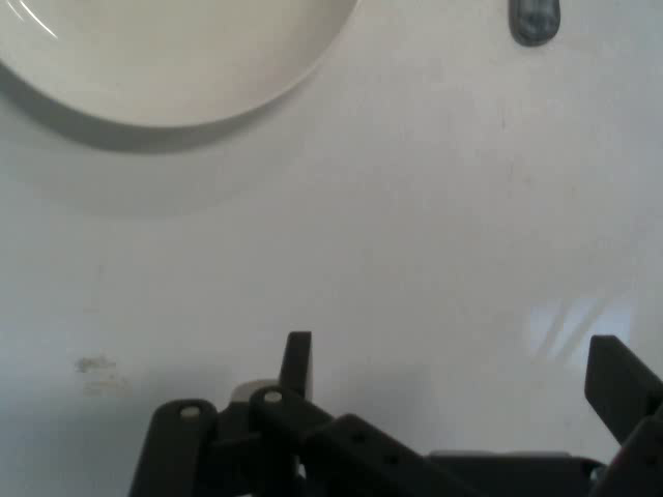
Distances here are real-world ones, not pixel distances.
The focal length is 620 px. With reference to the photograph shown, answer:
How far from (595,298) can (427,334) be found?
8.9cm

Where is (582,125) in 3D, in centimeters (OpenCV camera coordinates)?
(12.6, -6.2, 31.9)

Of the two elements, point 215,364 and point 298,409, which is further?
point 215,364

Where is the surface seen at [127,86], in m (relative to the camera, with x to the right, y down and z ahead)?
(-0.093, -0.073, 0.286)

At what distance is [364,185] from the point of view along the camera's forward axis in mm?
309

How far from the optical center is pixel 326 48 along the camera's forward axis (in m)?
0.282

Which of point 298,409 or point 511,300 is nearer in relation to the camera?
point 298,409

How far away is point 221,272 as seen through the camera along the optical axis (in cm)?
30.4

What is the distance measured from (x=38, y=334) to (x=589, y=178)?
28.0 centimetres

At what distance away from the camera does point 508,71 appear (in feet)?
1.028

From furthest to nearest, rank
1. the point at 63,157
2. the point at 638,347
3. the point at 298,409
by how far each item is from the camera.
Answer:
1. the point at 638,347
2. the point at 63,157
3. the point at 298,409

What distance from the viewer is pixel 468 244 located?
31.6 centimetres

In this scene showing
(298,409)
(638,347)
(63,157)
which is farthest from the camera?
(638,347)

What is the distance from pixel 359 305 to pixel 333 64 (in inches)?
4.68

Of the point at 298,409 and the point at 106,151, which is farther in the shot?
the point at 106,151

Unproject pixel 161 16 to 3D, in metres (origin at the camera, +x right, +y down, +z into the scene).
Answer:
(-0.078, -0.106, 0.289)

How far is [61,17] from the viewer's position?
0.284 meters

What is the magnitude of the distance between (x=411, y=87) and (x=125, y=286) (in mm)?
169

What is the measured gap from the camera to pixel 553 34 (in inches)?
12.25

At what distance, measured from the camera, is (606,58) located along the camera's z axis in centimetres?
31.8

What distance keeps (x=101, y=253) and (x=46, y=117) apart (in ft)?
0.220

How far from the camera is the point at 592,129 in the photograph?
0.320 meters

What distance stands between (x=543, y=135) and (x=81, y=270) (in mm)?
235
